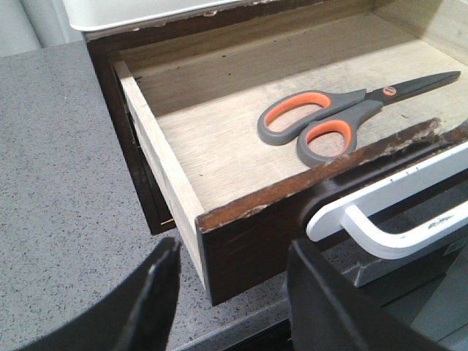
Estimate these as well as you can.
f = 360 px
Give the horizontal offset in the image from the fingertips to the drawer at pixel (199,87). left by 2.9cm
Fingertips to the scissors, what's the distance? ~23.2cm
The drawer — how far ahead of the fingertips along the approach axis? ~24.5cm
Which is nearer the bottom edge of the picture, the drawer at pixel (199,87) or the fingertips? the fingertips
